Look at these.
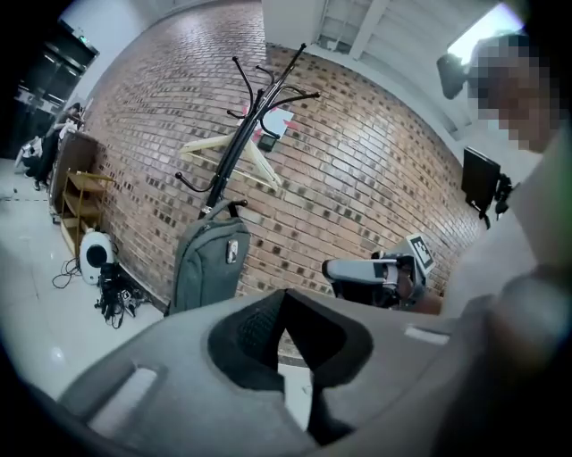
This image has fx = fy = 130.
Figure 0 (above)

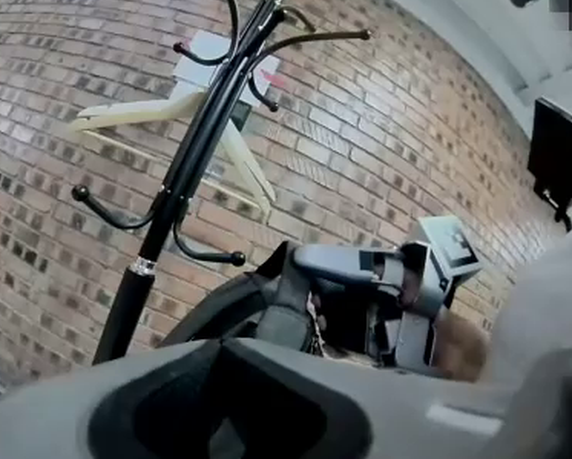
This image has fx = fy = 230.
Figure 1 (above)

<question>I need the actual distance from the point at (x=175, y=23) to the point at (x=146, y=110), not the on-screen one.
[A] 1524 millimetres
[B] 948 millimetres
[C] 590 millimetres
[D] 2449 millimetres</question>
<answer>C</answer>
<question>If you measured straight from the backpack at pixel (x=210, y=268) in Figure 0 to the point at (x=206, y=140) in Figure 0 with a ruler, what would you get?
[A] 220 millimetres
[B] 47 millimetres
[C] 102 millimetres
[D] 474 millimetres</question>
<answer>D</answer>
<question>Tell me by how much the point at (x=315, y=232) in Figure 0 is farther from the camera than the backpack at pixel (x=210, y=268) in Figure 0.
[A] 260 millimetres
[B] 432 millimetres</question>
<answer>B</answer>
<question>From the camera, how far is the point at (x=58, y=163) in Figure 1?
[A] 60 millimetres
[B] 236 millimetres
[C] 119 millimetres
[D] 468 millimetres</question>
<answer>D</answer>
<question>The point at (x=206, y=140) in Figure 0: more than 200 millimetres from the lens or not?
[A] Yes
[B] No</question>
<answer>A</answer>
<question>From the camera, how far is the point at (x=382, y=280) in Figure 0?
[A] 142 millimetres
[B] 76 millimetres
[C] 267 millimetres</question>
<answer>A</answer>
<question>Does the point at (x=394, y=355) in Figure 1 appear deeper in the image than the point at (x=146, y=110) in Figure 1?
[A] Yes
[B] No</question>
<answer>B</answer>
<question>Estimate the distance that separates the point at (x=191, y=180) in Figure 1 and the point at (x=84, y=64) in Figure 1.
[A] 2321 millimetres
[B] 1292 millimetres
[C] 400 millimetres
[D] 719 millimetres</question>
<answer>D</answer>
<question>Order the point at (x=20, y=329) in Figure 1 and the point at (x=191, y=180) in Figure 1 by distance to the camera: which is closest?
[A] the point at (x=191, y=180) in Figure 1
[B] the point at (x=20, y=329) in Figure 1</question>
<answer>A</answer>
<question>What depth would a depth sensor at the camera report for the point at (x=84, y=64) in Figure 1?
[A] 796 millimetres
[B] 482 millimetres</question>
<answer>B</answer>
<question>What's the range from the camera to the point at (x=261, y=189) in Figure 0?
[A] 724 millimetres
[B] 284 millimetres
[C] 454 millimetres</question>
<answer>A</answer>
